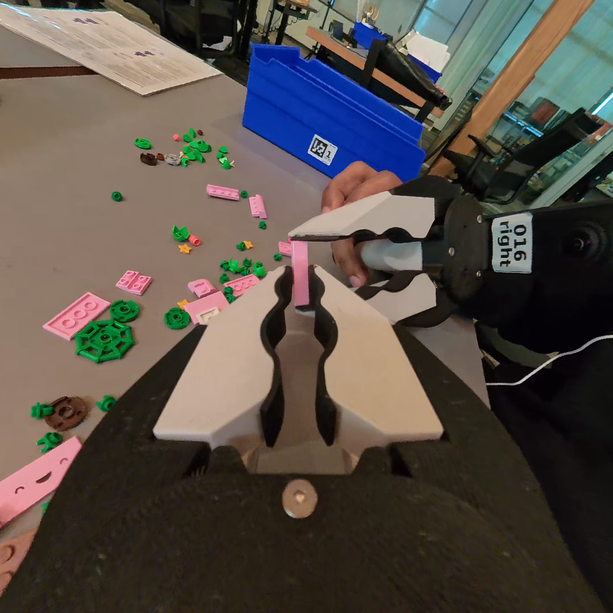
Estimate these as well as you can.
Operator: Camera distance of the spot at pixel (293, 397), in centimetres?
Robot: ~20.6cm
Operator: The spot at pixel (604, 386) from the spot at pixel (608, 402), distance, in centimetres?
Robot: ~1.3cm
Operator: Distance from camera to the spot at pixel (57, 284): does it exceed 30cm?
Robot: no
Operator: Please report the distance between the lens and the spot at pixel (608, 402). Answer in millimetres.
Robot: ~234mm
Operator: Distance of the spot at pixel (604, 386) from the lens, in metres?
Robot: ~0.241m
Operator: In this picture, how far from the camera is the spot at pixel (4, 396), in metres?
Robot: ~0.142m
